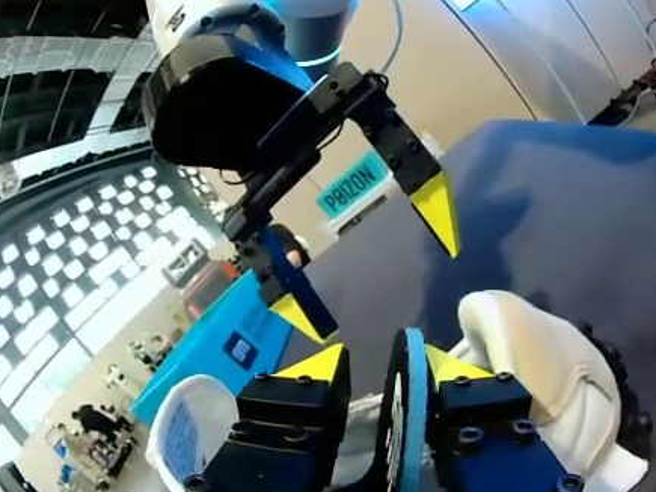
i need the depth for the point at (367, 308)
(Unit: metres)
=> Around 0.453 m.
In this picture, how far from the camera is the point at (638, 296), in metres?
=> Approximately 0.128 m.
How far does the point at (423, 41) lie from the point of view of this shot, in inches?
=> Somewhere near 63.0 in.
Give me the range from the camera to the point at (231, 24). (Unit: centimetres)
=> Estimated at 16.8 cm.
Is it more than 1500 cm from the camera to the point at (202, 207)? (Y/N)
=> N.
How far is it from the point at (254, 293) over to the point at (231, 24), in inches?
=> Somewhere around 20.5 in.
